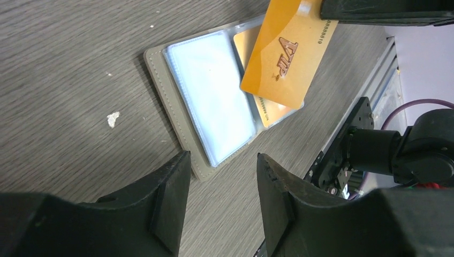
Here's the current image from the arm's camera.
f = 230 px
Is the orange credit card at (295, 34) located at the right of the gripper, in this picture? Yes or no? yes
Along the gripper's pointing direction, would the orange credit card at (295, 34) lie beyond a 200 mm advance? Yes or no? no
